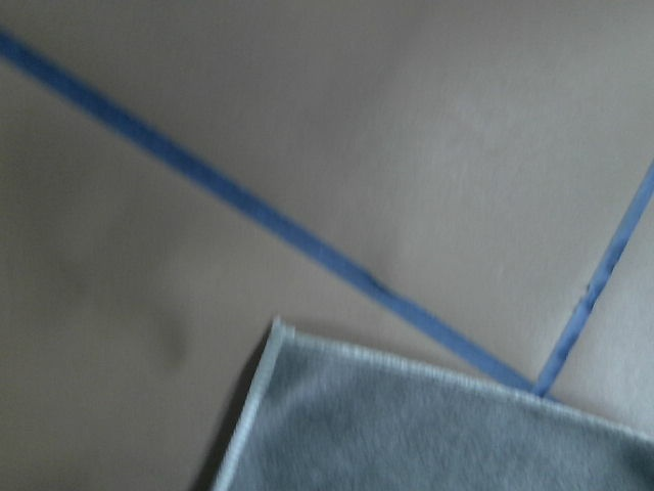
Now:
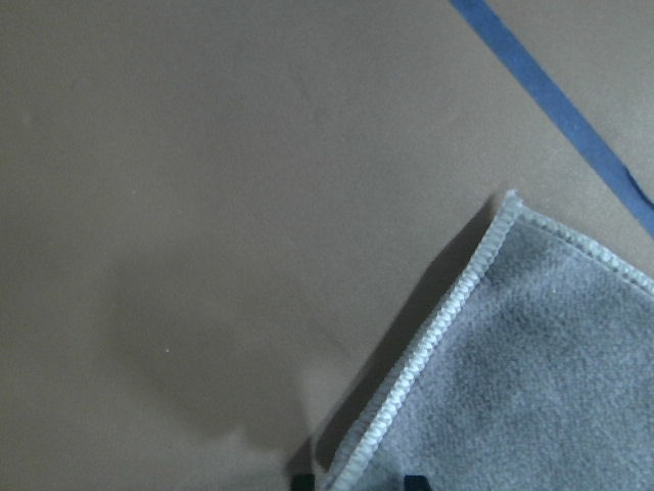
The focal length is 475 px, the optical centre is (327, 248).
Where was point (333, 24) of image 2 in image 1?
[96, 218]
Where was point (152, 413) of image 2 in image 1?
out of view
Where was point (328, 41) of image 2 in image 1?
[95, 234]
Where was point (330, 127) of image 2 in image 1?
[115, 305]
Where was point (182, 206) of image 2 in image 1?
out of view
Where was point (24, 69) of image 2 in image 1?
out of view
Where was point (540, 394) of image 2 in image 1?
[334, 467]
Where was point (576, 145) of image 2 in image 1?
[326, 264]
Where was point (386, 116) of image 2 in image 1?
[162, 283]
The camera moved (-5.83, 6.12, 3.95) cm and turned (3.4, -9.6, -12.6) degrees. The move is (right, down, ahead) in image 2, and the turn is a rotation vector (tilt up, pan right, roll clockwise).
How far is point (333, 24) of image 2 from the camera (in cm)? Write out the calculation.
In image 1: (96, 218)
Lens distortion: small
With the camera's turn undone = (96, 218) rotated by (-3.4, 9.6, 12.6) degrees = (196, 209)
Parallax in y = 209 - 24 = 185 px
Pixels from centre = 209 - 248 = -39 px
Depth = (focal length * move down - pixels from centre * move ahead) / parallax = (475 * 6.12 - (-39) * 3.95) / 185 = (2907 - (-154.05)) / 185 = 3061.05 / 185 = 16.5 cm
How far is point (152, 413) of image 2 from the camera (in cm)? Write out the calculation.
In image 1: out of view, so can't triangulate
Depth by eye: about 15.8 cm
